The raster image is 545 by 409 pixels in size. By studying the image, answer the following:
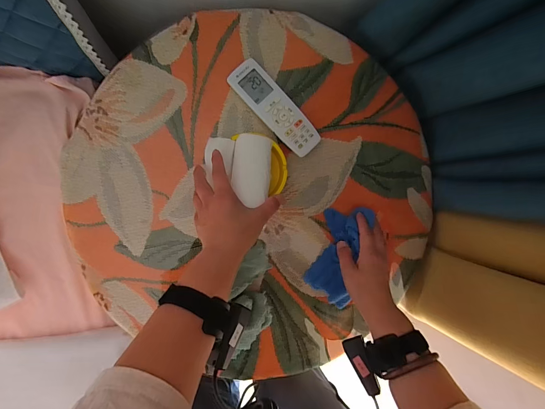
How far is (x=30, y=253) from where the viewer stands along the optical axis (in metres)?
0.451

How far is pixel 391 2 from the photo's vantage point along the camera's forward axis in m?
0.410

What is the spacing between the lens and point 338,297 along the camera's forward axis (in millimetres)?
471

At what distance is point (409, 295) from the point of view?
52.6cm

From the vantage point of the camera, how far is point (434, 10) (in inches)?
14.98

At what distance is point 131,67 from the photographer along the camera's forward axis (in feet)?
1.403

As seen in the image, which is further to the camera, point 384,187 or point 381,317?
point 384,187

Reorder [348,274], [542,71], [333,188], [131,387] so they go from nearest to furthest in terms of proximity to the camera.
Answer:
[131,387] < [542,71] < [348,274] < [333,188]

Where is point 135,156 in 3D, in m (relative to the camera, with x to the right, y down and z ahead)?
(-0.200, -0.070, 0.435)

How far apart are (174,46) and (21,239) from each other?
0.366 meters

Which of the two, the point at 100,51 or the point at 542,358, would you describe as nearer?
the point at 542,358

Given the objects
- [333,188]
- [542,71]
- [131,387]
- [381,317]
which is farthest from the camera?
[333,188]

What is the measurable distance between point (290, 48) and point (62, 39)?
30.6 cm

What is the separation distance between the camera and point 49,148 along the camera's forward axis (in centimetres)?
44.1

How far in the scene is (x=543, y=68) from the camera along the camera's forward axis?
0.265m

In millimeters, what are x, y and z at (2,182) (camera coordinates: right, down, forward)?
(-394, -32, 436)

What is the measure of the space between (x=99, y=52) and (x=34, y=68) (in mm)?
108

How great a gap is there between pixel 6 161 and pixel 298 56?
1.505 feet

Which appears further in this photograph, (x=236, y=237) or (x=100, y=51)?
(x=100, y=51)

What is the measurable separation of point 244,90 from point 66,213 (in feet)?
1.023

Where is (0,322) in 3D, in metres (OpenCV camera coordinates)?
(-0.418, 0.181, 0.459)

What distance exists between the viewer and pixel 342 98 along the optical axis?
480 mm

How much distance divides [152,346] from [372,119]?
0.439 meters
